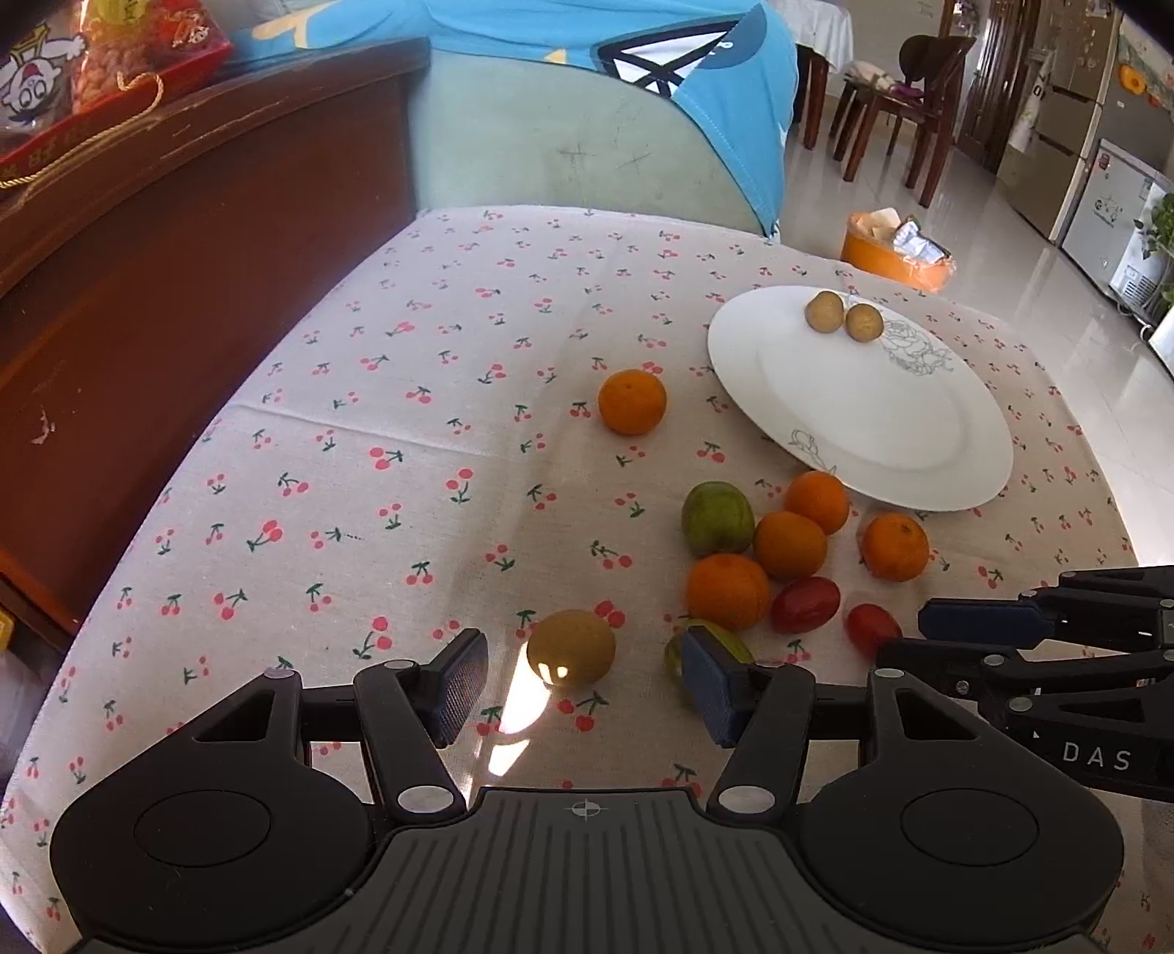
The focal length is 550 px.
1. If an outpainting tool extended the scene outward past the brown kiwi near (825, 310), away from the tan round fruit near (572, 643), which border would grow, right or left?
right
2. If a vertical line is drawn on the image halfway between the tan round fruit near (572, 643) and the brown kiwi near (825, 310), is the brown kiwi near (825, 310) to its right or left?
right
3. Cutting a taut straight cable from the camera to each object, which object, the brown kiwi near (825, 310) or the orange near (727, 588), gets the shorter cable?
the orange
